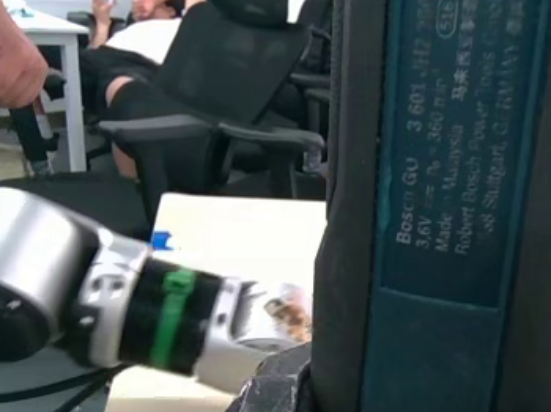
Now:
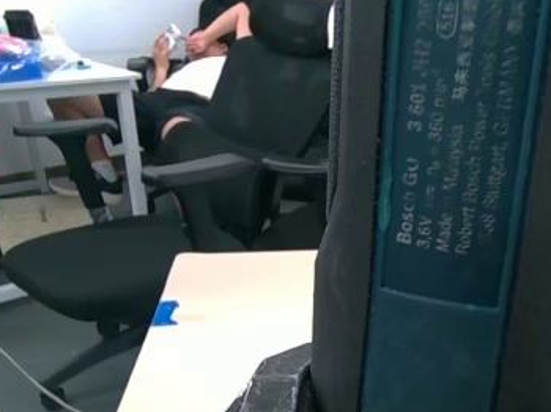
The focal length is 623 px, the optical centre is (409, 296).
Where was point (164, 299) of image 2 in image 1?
[156, 231]
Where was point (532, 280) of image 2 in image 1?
on the gripper
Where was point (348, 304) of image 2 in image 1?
on the gripper
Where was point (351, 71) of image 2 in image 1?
on the gripper
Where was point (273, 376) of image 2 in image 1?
on the gripper
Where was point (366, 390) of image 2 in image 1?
on the gripper
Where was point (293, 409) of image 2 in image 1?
on the gripper
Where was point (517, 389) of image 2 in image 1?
on the gripper
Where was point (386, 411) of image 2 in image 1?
on the gripper
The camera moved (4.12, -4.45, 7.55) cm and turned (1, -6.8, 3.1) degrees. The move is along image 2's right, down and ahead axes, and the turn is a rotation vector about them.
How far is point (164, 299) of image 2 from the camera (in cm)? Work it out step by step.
Match in image 1: (156, 231)
Lens distortion: small
With the camera's turn undone = (156, 231) rotated by (-1, 6.8, -3.1) degrees = (236, 256)
Parallax in x = 236 − 164 = 72 px
Pixels from centre = 236 − 409 = -173 px
Depth = (focal length × move right − pixels from centre × move ahead) / parallax = (623 × 4.12 − (-173) × 7.55) / 72 = (2566.76 − (-1306.15)) / 72 = 3872.91 / 72 = 53.8 cm
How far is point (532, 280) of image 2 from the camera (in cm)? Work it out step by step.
Match in image 1: it moves with the camera, so can't triangulate
Estimated depth ≈ 6.1 cm
